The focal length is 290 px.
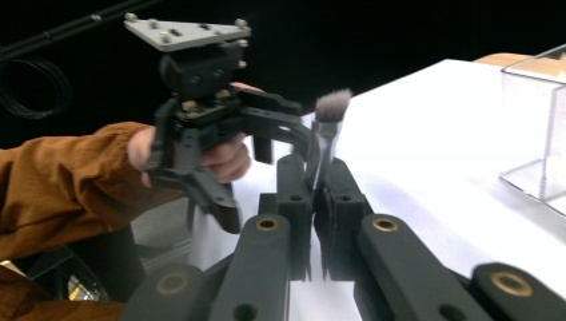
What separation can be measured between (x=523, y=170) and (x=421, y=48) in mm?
849

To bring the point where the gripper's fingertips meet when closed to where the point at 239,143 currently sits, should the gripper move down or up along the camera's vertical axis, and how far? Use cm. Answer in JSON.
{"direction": "up", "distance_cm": 2.1}

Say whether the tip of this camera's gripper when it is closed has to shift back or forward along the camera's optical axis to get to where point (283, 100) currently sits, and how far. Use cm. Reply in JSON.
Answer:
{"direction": "forward", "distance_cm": 12.4}

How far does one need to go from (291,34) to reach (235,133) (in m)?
0.742

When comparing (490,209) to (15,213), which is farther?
(15,213)

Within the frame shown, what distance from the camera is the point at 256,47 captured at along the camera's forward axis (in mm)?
890

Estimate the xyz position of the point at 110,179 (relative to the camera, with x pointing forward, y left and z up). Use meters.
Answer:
(0.305, 0.182, -0.021)

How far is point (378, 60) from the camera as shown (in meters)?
0.946

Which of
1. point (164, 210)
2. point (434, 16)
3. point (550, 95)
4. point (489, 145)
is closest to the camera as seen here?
point (550, 95)

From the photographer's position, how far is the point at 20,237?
1.031 ft

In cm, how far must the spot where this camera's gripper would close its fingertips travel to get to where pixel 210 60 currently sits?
14.3

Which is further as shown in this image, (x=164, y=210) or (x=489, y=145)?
(x=164, y=210)

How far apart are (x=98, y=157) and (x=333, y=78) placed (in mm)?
786

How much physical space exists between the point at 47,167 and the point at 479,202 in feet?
1.431

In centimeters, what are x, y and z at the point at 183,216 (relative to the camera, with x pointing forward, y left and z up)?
(151.8, 51.9, -29.4)

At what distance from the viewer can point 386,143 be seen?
36.8 cm

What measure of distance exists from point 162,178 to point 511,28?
3.999ft

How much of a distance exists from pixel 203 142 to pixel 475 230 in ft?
0.723

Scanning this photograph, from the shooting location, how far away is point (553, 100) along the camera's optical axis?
0.184 meters

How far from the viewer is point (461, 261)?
20.7 centimetres

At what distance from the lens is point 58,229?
13.07 inches

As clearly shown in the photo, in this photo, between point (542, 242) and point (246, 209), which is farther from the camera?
point (246, 209)

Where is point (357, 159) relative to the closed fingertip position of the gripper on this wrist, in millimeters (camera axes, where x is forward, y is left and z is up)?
(246, -83, 7)

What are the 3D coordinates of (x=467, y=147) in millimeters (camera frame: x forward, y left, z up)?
(309, -199, 13)

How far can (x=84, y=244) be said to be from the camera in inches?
15.88

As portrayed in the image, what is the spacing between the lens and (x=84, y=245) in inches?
15.91

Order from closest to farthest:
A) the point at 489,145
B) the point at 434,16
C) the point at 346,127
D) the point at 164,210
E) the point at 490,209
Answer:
the point at 490,209
the point at 489,145
the point at 346,127
the point at 434,16
the point at 164,210
